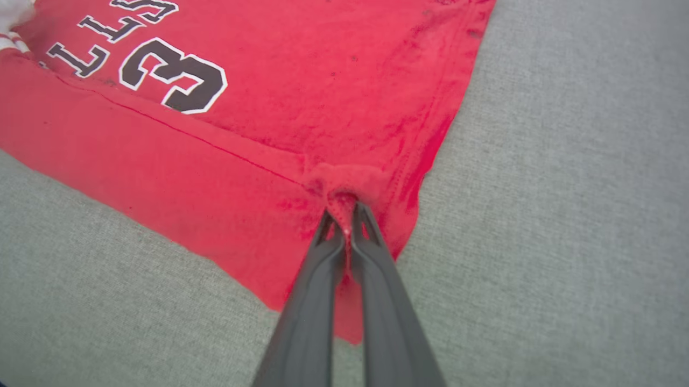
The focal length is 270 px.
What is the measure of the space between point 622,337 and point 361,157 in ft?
0.525

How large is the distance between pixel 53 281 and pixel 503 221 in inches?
10.17

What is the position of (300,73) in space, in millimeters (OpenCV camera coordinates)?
(-28, -77, 171)

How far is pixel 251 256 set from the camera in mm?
140

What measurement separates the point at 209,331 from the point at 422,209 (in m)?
0.128

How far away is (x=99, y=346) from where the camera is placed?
136 mm

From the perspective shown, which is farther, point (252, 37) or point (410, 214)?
point (252, 37)

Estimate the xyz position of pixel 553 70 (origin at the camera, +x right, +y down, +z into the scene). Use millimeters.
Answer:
(143, -82, 173)

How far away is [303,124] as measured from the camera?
160mm

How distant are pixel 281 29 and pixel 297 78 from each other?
0.047m

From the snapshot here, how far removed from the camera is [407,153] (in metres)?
0.150

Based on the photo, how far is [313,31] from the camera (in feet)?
0.596

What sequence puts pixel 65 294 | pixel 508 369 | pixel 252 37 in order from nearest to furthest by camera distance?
1. pixel 508 369
2. pixel 65 294
3. pixel 252 37

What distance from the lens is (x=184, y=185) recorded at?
0.151 m

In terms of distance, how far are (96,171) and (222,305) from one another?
0.120m

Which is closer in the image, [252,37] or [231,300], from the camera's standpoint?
[231,300]

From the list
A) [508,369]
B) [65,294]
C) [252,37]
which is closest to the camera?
[508,369]

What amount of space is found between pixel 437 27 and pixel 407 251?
15.6 centimetres

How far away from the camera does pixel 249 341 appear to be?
130 mm

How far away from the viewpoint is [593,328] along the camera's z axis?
123mm

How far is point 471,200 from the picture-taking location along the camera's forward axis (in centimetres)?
14.3

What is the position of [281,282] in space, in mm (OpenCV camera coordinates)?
(-31, 46, 134)
